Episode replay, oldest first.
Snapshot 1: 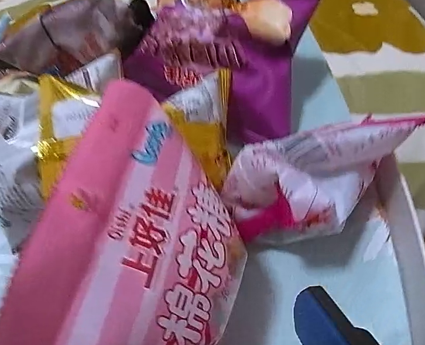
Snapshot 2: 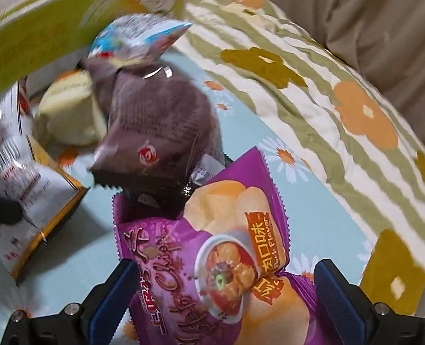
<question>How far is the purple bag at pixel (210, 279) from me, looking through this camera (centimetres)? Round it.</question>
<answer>8</answer>
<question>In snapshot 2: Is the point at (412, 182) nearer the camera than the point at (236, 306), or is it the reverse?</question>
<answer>point at (236, 306)</answer>
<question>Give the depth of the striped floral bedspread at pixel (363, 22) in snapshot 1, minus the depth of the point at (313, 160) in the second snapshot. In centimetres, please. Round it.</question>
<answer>9</answer>
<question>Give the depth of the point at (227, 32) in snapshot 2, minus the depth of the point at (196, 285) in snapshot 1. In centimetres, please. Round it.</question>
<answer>65</answer>
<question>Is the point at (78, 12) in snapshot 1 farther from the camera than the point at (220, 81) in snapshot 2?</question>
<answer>Nope.</answer>
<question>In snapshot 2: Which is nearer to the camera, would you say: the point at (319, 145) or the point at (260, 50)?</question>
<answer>point at (319, 145)</answer>
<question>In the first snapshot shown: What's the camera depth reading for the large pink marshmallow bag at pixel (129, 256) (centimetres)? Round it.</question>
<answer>10</answer>
